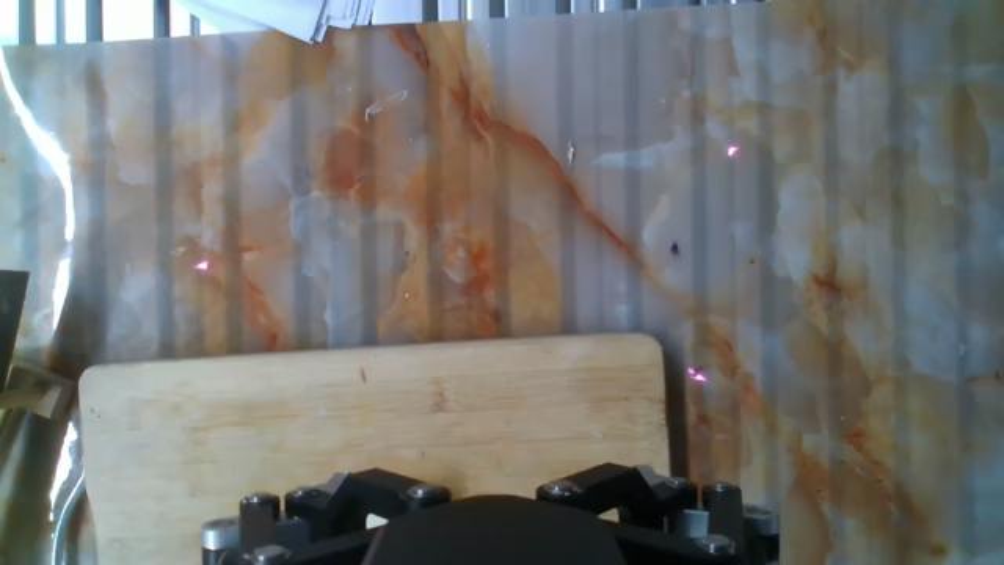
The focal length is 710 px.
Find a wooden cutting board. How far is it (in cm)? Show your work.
Pixel: (392, 424)
Edges: (84, 468), (667, 429)
Apparent size = sqrt((667 - 84)^2 + (468 - 429)^2) = 584 px
Real size ≈ 33.3 cm
Depth = focal length * real size / apparent size = 710 * 33.3 / 584 = 40.5 cm
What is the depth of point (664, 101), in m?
0.427
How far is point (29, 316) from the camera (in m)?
0.419
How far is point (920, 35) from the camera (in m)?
0.430
